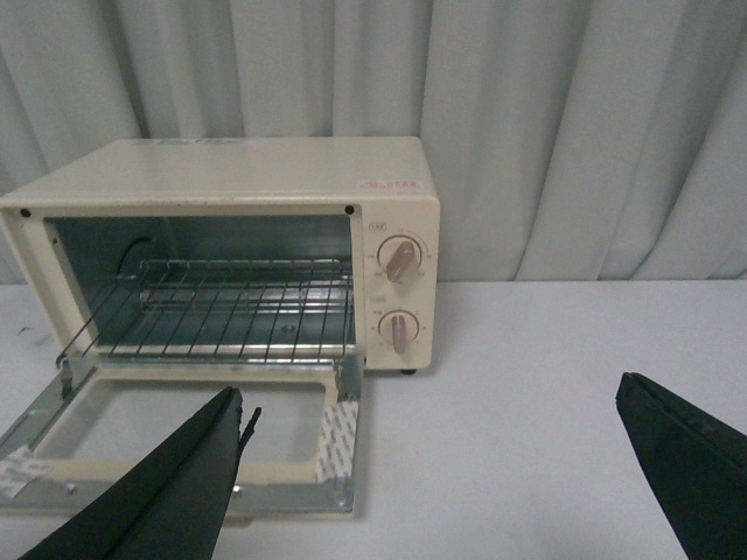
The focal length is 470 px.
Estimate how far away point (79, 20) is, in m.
0.433
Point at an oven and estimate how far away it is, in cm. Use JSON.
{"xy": [193, 267], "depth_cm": 54.1}
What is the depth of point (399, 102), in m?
0.476
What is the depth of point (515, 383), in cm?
46.4
